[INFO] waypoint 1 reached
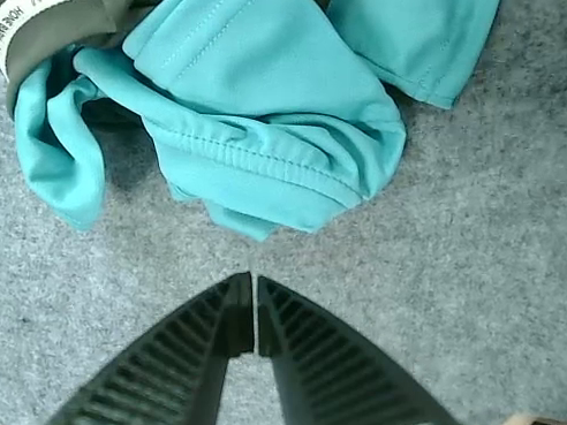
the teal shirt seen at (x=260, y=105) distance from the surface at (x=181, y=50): 3.6 cm
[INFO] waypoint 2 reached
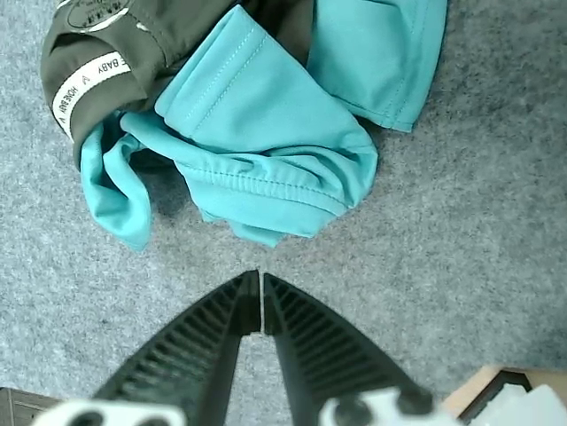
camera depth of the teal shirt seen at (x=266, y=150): 21.1 cm
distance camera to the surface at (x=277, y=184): 20.6 cm
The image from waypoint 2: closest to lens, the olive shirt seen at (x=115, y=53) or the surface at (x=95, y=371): the olive shirt seen at (x=115, y=53)
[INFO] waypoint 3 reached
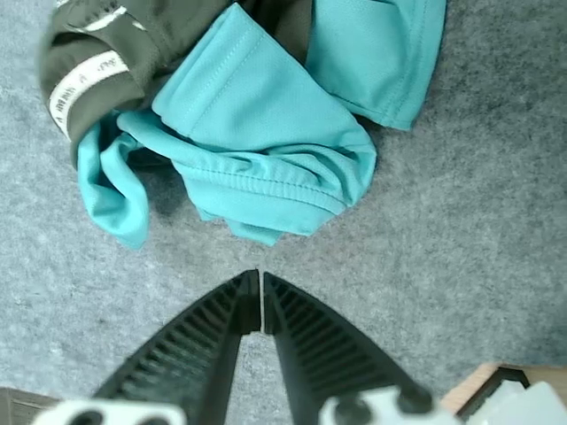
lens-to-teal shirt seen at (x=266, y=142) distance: 20.6 cm
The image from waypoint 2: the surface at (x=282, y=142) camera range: 20.8 cm
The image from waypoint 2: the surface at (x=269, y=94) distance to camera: 19.4 cm
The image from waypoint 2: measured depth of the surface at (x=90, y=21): 18.7 cm
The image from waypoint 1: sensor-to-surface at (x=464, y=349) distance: 25.4 cm
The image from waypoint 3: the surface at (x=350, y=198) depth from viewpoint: 22.3 cm
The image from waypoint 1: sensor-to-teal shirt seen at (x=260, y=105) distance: 20.5 cm
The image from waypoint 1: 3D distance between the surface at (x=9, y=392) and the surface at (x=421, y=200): 27.0 cm
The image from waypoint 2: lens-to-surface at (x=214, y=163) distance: 20.4 cm
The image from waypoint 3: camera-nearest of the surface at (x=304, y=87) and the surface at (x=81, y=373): the surface at (x=304, y=87)
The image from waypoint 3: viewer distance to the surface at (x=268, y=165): 20.4 cm
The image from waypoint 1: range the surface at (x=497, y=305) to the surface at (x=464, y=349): 2.7 cm
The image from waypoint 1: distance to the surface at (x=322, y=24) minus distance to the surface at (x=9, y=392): -12.7 cm
